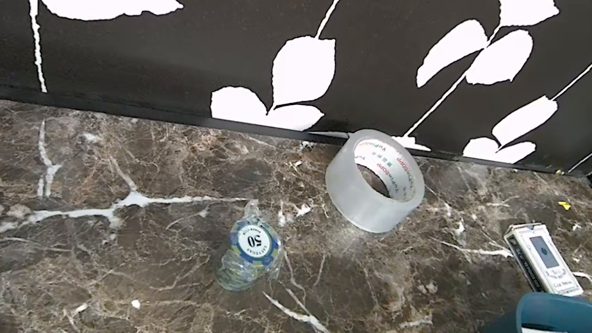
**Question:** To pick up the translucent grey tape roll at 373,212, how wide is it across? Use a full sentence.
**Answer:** The span of the translucent grey tape roll at 373,212 from edge to edge is 0.093 m.

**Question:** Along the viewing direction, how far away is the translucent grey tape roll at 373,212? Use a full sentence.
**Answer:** From the viewpoint of this photo, the translucent grey tape roll at 373,212 is 0.443 m away.

